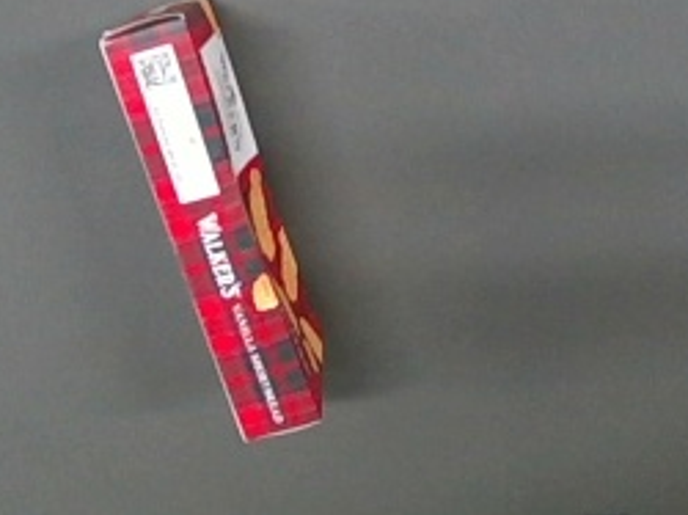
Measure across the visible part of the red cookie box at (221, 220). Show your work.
True size: about 21.7 cm
Opposite edges: (153, 15), (292, 431)
Size in pixels = sqrt((292 - 153)^2 + (431 - 15)^2) = 439 px
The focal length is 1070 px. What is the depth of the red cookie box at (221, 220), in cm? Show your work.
Distance = focal length * true size / size in pixels = 1070 * 21.7 / 439 = 52.9 cm
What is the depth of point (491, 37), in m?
0.576
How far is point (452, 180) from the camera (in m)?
0.599
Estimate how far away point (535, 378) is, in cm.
63.1
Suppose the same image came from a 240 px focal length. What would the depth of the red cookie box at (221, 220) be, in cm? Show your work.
Distance = focal length * true size / size in pixels = 240 * 21.7 / 439 = 11.9 cm
